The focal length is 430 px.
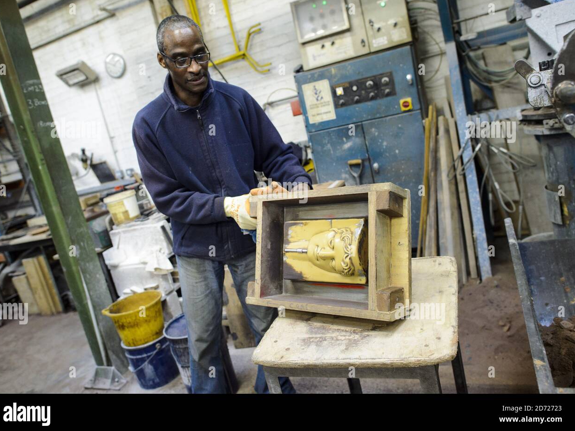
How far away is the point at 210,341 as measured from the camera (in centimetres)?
190

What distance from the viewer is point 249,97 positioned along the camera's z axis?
1.85m

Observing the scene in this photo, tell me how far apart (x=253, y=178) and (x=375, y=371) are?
3.26 feet

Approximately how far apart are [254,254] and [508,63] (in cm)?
256

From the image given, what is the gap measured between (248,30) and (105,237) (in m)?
2.21

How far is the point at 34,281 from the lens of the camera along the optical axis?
4427 millimetres

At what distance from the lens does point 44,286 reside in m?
4.43

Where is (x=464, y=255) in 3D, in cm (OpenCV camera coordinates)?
(124, 28, 303)

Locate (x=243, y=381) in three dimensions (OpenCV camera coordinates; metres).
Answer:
(-0.26, 0.97, 2.51)

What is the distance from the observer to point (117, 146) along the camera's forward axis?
192 inches

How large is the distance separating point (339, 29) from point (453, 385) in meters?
2.37

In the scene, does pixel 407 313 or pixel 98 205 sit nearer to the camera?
pixel 407 313

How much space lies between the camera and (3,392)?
305 cm

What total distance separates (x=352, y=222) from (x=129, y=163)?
4119 millimetres

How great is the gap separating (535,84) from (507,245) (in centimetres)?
215

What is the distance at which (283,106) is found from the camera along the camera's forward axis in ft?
13.3

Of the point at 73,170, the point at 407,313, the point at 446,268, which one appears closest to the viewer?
the point at 407,313

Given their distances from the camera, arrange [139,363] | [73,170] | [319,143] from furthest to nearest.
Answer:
[73,170] > [319,143] > [139,363]

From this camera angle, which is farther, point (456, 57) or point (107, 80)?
point (107, 80)

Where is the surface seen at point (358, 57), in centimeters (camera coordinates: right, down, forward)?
(51, -113, 307)

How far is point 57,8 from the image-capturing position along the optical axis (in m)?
4.68

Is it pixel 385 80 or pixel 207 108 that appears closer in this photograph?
pixel 207 108

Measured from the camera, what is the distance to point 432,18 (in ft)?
11.0
